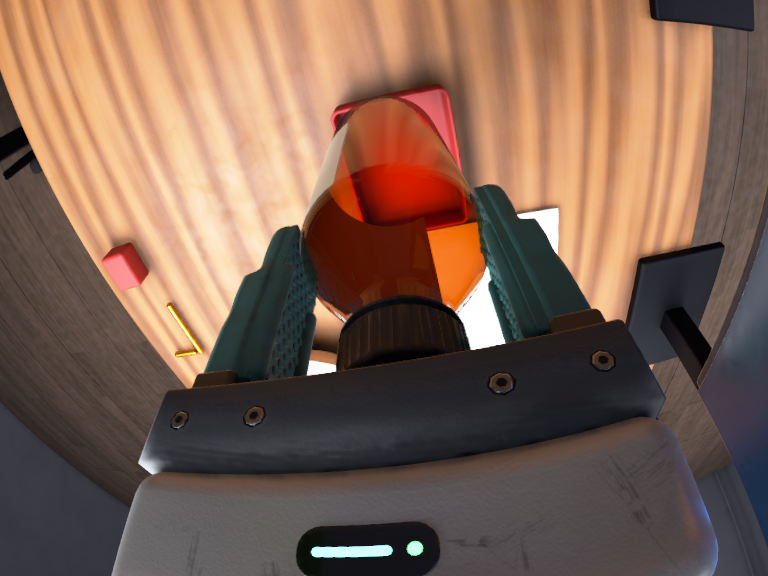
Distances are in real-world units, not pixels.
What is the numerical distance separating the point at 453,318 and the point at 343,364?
0.029 metres

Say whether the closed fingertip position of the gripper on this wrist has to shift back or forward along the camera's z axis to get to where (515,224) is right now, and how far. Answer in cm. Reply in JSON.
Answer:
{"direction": "back", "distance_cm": 4.1}

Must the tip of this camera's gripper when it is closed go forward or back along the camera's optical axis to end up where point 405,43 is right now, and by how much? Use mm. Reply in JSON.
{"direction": "forward", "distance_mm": 138}

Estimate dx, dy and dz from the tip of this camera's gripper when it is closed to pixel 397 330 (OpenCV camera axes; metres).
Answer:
(0.000, 0.030, -0.064)

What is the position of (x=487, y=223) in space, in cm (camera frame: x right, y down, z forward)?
(3.2, -2.0, 11.9)

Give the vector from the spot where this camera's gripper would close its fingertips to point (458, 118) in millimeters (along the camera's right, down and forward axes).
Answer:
(65, -133, 180)

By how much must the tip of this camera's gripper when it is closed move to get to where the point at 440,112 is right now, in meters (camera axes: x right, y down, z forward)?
(0.047, -0.136, 0.174)

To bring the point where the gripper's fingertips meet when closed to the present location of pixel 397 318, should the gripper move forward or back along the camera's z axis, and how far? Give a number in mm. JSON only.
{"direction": "back", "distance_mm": 61}

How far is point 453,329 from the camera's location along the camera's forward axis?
3.67 inches

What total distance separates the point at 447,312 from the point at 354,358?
0.089ft

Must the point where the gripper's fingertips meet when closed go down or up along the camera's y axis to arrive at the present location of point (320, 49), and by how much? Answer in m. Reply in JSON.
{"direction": "up", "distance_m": 0.183}

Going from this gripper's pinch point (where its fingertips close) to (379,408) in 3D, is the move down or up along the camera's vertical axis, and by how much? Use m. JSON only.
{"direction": "down", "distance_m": 0.040}

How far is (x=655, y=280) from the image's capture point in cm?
42.6

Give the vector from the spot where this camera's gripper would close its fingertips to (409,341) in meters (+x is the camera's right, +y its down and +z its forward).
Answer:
(0.003, 0.032, -0.068)

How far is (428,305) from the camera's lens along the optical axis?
0.098 meters

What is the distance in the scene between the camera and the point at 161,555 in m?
0.045

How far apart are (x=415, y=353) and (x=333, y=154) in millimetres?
108

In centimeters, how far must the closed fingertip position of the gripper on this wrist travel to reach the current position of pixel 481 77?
24.1

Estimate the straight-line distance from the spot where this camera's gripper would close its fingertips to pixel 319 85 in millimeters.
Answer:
233

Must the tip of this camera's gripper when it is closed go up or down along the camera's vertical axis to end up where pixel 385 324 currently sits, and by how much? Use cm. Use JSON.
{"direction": "down", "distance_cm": 2.9}
